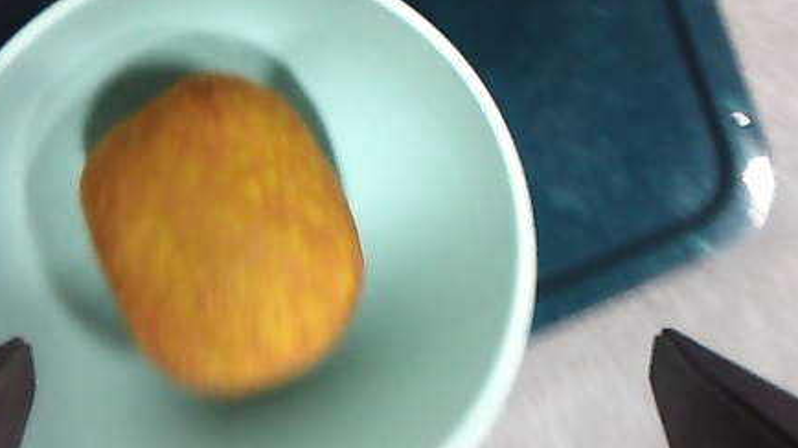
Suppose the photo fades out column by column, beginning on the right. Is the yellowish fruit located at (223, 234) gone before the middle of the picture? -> no
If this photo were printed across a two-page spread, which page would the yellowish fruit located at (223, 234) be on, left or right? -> left
